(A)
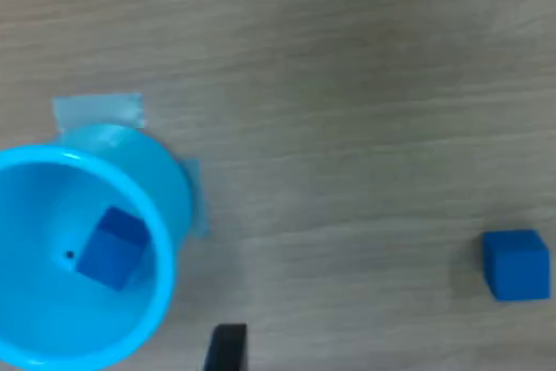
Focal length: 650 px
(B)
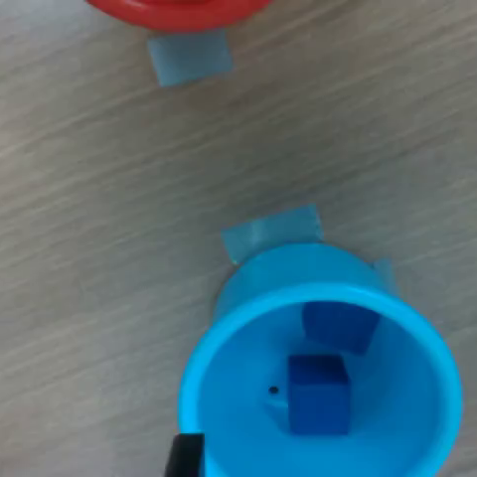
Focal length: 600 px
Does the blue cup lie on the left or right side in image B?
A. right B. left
A.

